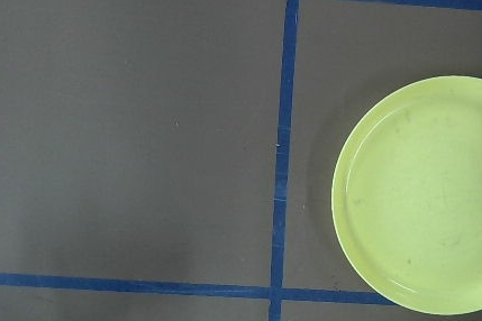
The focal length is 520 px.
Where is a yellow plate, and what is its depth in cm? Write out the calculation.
Pixel: (449, 191)
Endpoints: (449, 76), (449, 313)
Size in the image = 313 − 76 = 237 px
Real size ≈ 18.6 cm
Depth = focal length × real size ÷ size in the image = 520 × 18.6 ÷ 237 = 40.8 cm
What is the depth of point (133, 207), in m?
0.413
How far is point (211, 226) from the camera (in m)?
0.417
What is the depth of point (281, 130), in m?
0.410
